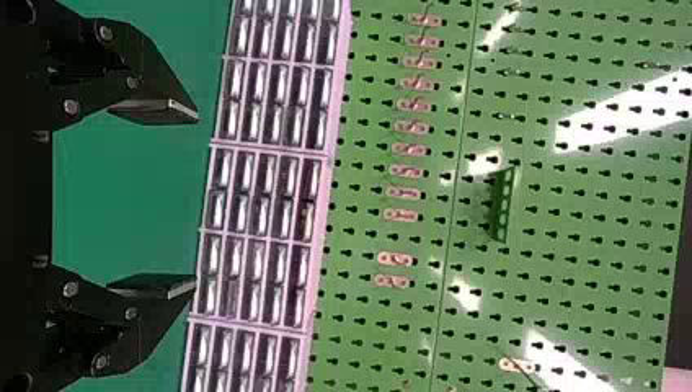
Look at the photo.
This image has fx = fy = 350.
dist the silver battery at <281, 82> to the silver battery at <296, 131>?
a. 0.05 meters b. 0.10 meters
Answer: b. 0.10 meters
